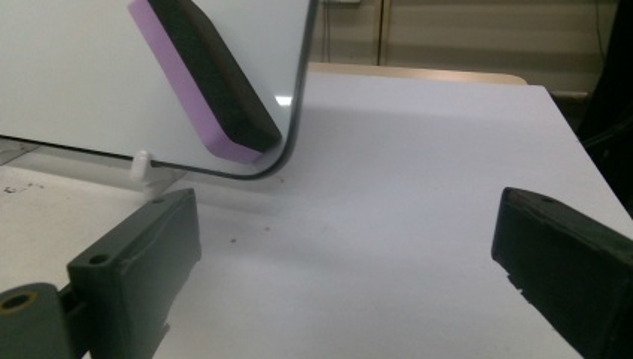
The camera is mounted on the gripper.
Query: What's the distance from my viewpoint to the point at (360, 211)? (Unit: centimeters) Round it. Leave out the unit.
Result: 22
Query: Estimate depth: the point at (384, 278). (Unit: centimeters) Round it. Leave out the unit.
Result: 17
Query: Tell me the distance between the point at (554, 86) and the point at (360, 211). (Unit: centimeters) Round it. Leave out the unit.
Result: 155
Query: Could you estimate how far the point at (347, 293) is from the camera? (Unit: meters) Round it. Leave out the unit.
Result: 0.17
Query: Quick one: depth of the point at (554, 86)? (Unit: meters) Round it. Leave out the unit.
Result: 1.35
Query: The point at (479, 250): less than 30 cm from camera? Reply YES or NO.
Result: YES
